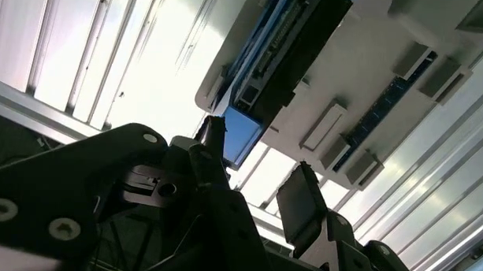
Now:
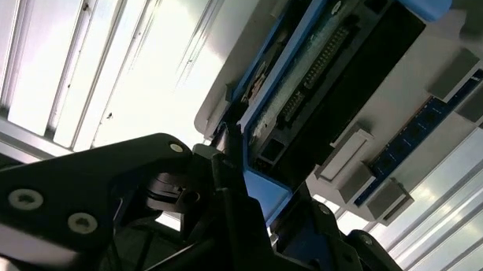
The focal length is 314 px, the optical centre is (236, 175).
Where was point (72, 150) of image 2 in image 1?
[88, 124]
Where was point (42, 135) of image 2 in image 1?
[63, 111]
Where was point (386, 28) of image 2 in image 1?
[325, 6]
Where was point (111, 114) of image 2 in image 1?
[123, 93]
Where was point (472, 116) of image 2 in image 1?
[430, 92]
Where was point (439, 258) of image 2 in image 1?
[412, 225]
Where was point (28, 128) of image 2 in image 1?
[51, 104]
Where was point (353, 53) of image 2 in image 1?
[304, 23]
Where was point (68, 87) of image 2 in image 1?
[87, 69]
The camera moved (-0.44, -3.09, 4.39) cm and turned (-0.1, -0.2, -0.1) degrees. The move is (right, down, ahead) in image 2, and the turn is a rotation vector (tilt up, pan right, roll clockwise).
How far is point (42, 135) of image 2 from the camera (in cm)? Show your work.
In image 1: (63, 111)
Lens distortion: small
Without the rotation = (63, 111) rotated by (0.1, 0.2, 0.1) degrees = (64, 110)
Parallax in y = 110 - 135 = -25 px
Pixels from centre = 110 - 175 = -65 px
Depth = (focal length × move down - pixels from centre × move ahead) / parallax = (314 × (-3.09) - (-65) × 4.39) / (-25) = (-970.26 - (-285.35)) / (-25) = -684.91 / (-25) = 27.4 cm
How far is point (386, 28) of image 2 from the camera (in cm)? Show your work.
In image 1: (325, 6)
Lens distortion: small
Without the rotation = (325, 6) rotated by (0.1, 0.2, 0.1) degrees = (327, 5)
Parallax in x = 327 - 386 = -59 px
Pixels from centre = 327 - 236 = 91 px
Depth = (focal length × move right - pixels from centre × move ahead) / parallax = (314 × (-0.44) - 91 × 4.39) / (-59) = (-138.16 - 399.49) / (-59) = -537.65 / (-59) = 9.1 cm
